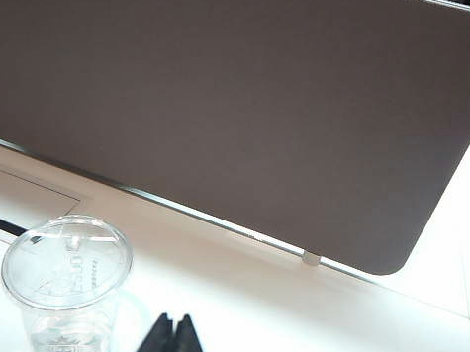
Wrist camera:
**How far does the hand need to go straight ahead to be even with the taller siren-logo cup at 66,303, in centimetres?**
15.4 centimetres more.

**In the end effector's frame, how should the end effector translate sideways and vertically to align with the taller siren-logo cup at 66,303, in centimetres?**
Move 10.2 centimetres to the left and 17.2 centimetres down.

